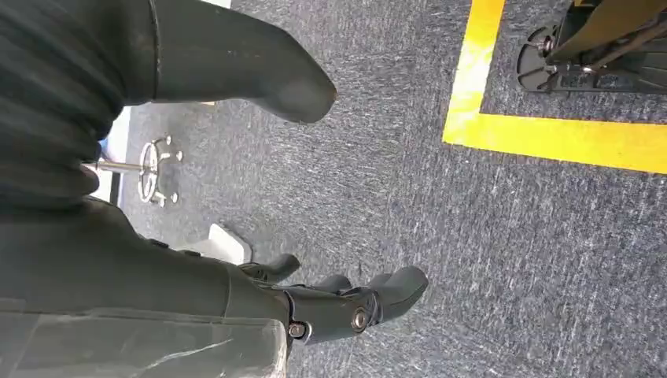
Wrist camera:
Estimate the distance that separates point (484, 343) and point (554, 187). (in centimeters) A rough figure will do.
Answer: about 29 centimeters
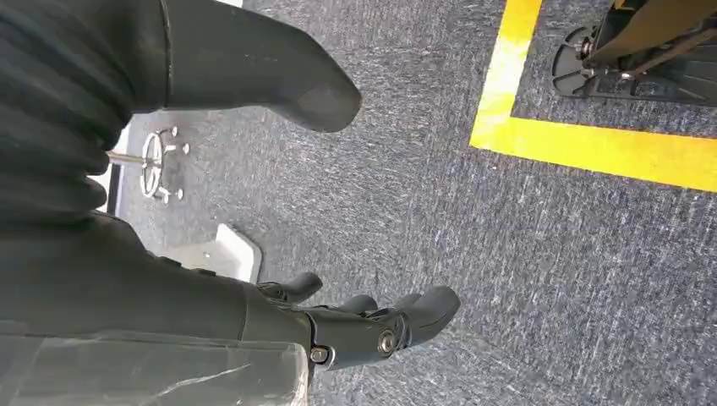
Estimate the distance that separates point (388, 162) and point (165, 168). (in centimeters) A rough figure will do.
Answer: about 141 centimeters
